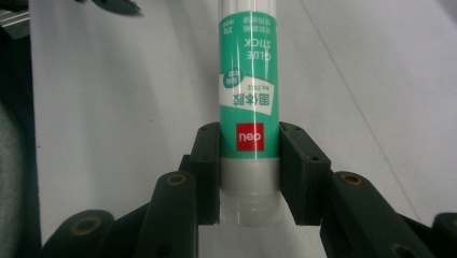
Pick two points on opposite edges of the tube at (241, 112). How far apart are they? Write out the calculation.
Actual size ≈ 2.0 cm
Edges: (220, 113), (278, 112)
Size in the image = √((278 - 220)² + (113 - 112)²) = 58 px
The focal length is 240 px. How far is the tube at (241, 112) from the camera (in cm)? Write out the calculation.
Distance = focal length · actual size / size in the image = 240 · 2.0 / 58 = 8.3 cm
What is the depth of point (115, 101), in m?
0.16
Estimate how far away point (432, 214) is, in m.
0.12
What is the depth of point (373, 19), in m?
0.16
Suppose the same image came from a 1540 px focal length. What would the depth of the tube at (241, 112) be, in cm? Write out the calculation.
Distance = focal length · actual size / size in the image = 1540 · 2.0 / 58 = 53.1 cm
